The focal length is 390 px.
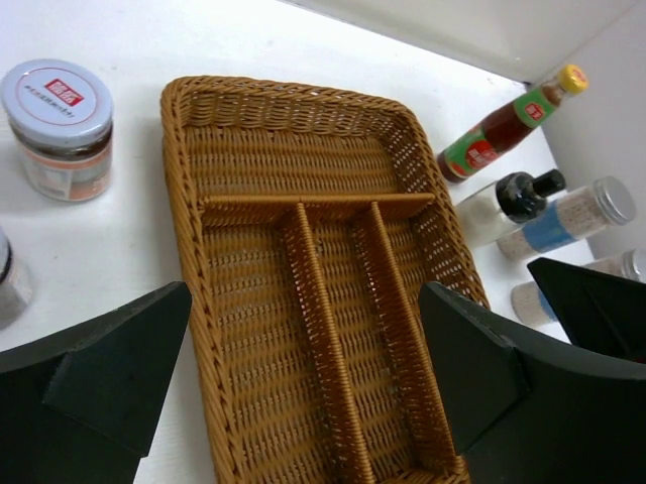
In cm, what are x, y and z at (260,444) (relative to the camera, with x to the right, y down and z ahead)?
(-4.4, 15.6, 31.1)

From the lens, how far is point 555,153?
0.779m

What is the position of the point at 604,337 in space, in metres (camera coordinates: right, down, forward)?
(0.178, 0.055, 0.240)

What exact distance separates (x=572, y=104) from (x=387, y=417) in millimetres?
724

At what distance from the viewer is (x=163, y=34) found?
42.5 centimetres

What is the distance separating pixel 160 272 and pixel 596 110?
80.0cm

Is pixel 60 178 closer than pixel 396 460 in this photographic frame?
Yes

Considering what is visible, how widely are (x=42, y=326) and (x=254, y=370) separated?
162mm

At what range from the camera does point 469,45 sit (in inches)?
27.75

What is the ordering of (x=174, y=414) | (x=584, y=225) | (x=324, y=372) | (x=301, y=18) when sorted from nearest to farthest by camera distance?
(x=174, y=414) → (x=324, y=372) → (x=584, y=225) → (x=301, y=18)

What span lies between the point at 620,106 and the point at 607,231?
0.721 feet

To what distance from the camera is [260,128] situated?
420mm

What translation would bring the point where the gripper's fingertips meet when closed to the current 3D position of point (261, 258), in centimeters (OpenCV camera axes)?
(-4.6, -0.6, 22.3)

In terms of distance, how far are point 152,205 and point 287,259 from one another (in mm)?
132

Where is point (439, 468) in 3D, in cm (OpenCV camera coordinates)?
(10.8, 19.3, 34.1)

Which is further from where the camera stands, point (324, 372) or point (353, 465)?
point (324, 372)

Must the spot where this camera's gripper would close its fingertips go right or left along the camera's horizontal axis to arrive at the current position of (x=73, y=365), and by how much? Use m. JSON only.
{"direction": "left", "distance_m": 0.046}

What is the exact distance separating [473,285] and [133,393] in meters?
0.373

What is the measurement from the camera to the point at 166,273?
33.6 cm

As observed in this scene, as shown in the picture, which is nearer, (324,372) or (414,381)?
(324,372)

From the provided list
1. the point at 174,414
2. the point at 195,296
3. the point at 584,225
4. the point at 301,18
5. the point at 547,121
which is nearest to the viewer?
the point at 195,296

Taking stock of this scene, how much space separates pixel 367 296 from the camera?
0.408m

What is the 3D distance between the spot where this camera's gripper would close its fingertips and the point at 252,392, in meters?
0.209

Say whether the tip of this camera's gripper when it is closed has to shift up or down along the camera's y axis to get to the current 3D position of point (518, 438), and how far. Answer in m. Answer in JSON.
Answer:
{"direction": "down", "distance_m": 0.021}

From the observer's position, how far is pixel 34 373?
0.070 metres

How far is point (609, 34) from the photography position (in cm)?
69.9

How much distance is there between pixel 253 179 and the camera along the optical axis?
0.399m
